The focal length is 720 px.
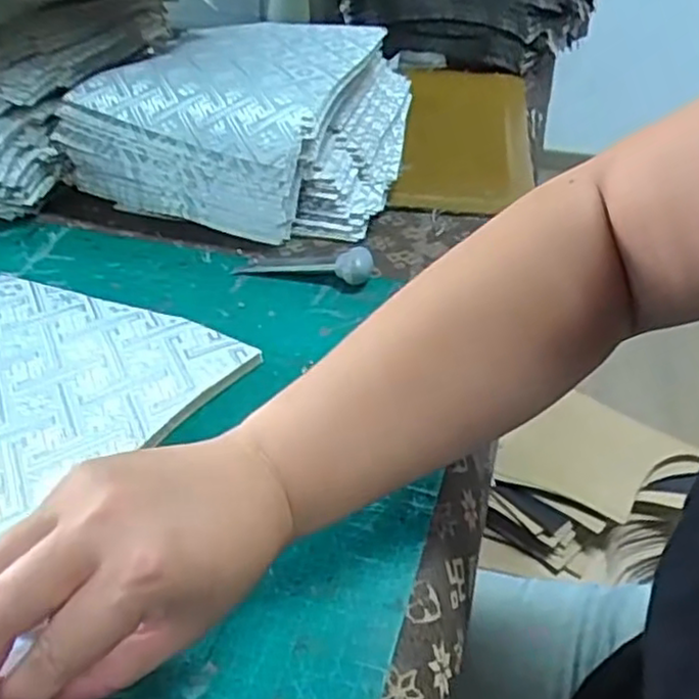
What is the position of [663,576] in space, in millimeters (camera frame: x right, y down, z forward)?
(103, 74, 236)

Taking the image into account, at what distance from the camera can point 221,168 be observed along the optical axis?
1.826ft

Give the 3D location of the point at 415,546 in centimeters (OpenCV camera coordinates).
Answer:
(3.1, 9.2, 33.7)

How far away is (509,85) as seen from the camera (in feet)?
3.17

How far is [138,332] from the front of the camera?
454mm

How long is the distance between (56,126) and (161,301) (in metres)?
0.22

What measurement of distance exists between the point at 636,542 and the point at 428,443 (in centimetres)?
82.3

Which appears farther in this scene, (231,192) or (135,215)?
(135,215)

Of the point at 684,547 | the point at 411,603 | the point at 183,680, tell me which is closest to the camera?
the point at 684,547

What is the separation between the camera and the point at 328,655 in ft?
0.95

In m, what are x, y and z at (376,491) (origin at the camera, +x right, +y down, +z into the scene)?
(0.012, 0.062, 0.317)

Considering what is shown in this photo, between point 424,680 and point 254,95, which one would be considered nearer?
point 424,680

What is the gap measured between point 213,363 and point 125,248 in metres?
0.19

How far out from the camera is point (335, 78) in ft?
1.95

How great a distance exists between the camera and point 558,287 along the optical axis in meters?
0.33

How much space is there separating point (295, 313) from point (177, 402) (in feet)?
0.40

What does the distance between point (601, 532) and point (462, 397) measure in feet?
2.46

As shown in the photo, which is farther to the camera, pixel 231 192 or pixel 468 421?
pixel 231 192

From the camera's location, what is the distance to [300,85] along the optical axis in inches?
23.04

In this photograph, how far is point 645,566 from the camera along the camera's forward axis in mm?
1024

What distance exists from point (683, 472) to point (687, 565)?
35.41 inches

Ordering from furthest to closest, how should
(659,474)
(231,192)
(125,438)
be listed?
1. (659,474)
2. (231,192)
3. (125,438)

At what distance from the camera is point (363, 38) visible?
2.268 ft
